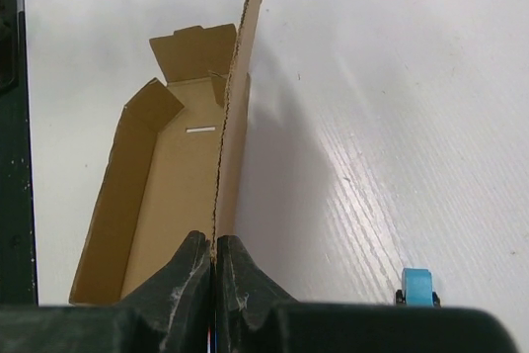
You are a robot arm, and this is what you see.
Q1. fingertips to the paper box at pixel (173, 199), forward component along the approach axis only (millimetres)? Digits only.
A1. 132

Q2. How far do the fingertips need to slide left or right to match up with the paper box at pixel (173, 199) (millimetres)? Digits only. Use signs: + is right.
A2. -39

